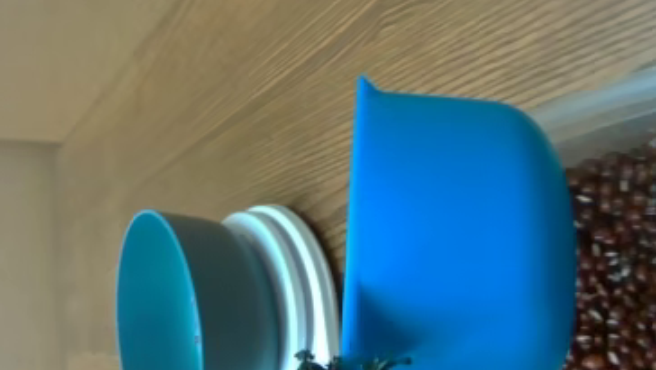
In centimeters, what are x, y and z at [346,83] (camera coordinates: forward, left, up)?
(39.2, -1.3, 6.7)

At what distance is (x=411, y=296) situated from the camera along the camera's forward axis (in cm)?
10.4

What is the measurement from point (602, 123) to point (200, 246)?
0.253 meters

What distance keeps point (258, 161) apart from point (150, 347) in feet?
0.559

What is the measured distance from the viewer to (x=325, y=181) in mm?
413

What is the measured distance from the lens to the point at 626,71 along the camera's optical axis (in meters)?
0.235

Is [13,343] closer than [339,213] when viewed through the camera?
No

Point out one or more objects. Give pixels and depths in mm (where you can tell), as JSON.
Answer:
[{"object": "bowl", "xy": [177, 338], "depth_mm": 478}, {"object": "small blue scoop", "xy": [456, 266]}]

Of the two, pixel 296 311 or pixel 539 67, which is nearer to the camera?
pixel 539 67

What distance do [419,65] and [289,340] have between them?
18.9 centimetres

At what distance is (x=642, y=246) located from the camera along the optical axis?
7.57 inches

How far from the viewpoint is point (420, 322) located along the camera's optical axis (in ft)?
0.341

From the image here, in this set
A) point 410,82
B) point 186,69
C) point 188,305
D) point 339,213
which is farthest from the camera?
point 186,69

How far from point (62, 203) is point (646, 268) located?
3.501 ft

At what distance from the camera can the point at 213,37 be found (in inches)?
22.09

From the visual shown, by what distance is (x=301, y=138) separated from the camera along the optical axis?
0.438 meters

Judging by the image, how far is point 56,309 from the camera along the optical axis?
3.567ft

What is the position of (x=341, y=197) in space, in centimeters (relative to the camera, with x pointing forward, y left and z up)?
(39.7, -1.0, -0.9)
